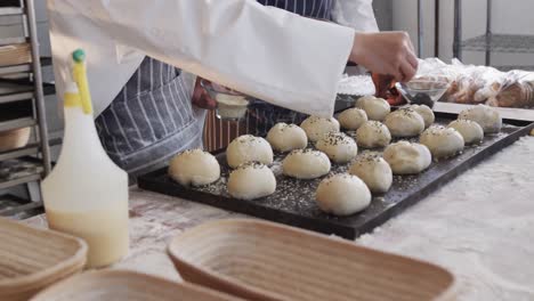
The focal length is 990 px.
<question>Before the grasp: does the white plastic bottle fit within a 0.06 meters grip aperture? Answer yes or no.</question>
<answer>No.</answer>
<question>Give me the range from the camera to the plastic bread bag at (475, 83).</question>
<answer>2.3 meters.</answer>
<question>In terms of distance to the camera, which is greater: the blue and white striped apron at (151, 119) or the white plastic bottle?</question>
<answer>The blue and white striped apron.</answer>
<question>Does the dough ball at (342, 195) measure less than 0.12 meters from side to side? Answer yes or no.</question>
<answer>Yes.</answer>
